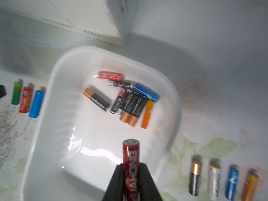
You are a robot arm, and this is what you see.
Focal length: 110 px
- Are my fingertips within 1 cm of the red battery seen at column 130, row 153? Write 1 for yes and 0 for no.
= 0
